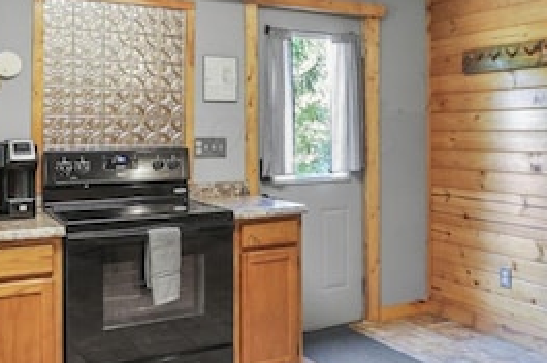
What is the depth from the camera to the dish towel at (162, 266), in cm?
275.4
